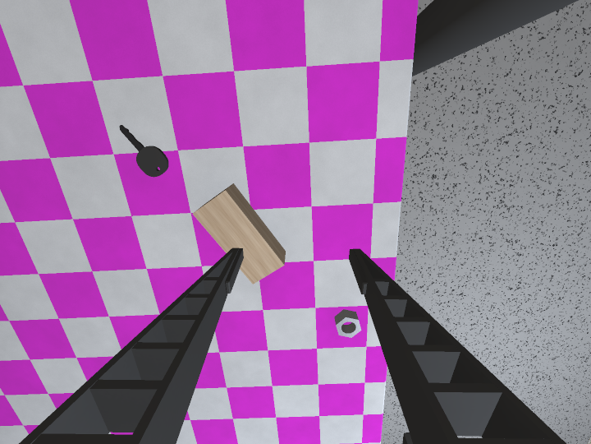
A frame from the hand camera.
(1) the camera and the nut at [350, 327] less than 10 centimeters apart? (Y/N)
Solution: N
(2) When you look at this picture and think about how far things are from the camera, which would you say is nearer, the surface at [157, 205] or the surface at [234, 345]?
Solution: the surface at [157, 205]
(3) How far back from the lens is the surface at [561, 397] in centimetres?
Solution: roughly 144.6 centimeters
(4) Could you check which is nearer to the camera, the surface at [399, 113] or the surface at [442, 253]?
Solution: the surface at [399, 113]
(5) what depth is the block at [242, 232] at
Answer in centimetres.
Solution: roughly 23.0 centimeters
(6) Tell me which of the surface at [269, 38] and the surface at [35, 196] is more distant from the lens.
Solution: the surface at [35, 196]
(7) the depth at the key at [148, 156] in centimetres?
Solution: roughly 23.3 centimeters
